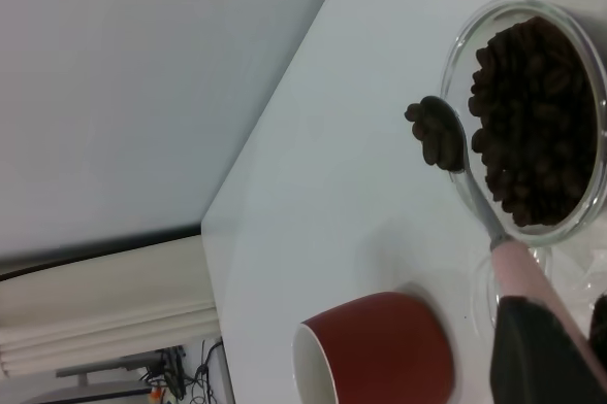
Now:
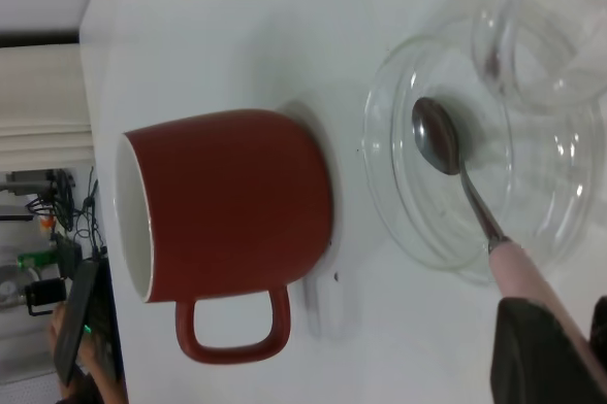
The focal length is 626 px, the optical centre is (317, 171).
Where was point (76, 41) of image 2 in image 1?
[198, 233]
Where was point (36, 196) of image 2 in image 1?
[146, 369]
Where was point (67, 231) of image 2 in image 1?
[178, 400]
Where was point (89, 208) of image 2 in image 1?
[203, 376]
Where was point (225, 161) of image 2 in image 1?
[374, 336]
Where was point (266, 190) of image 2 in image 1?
[405, 353]
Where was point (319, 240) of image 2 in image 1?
[447, 386]
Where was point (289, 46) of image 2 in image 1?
[400, 244]
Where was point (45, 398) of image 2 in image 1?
out of view
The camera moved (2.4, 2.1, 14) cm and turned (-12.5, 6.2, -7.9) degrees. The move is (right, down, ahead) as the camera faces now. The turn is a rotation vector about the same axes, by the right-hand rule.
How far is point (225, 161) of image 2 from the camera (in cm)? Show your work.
Match in image 1: (374, 336)
Lens distortion: small
Without the rotation = (374, 336) rotated by (12.5, -6.2, 7.9) degrees = (292, 197)
Shift in x = 292 - 225 = 67 px
Pixels from centre = 292 - 317 = -25 px
Depth = (focal length * move right - pixels from centre * move ahead) / shift = (626 * 2.4 - (-25) * 14) / 67 = (1502.4 - (-350)) / 67 = 1852.4 / 67 = 27.6 cm
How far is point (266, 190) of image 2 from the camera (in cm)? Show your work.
Match in image 1: (405, 353)
Lens distortion: small
Without the rotation = (405, 353) rotated by (12.5, -6.2, 7.9) degrees = (319, 216)
Shift in x = 319 - 266 = 53 px
Pixels from centre = 319 - 317 = 2 px
Depth = (focal length * move right - pixels from centre * move ahead) / shift = (626 * 2.4 - 2 * 14) / 53 = (1502.4 - 28) / 53 = 1474.4 / 53 = 27.8 cm
